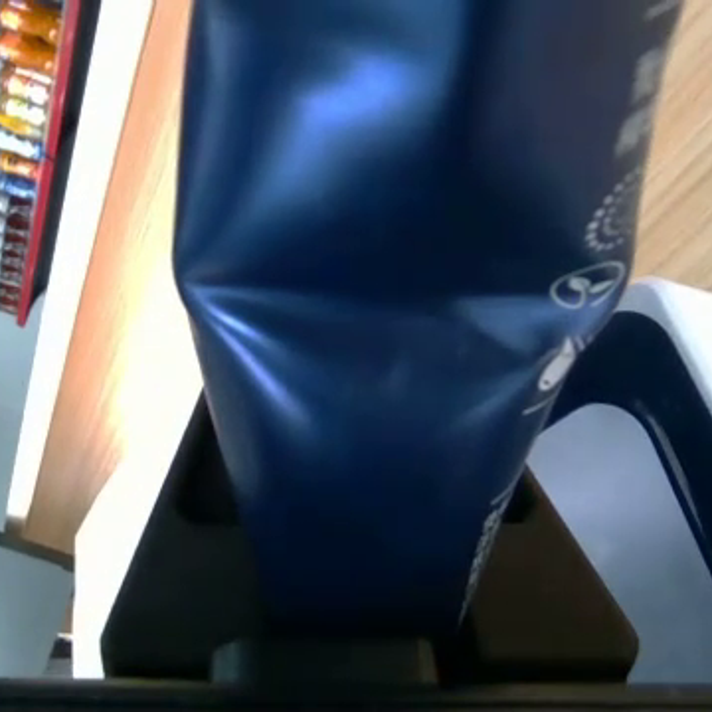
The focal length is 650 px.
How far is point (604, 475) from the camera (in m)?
0.113
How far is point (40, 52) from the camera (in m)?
1.823
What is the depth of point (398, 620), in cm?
6.7
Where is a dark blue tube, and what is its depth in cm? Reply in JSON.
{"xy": [416, 131], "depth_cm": 4.4}
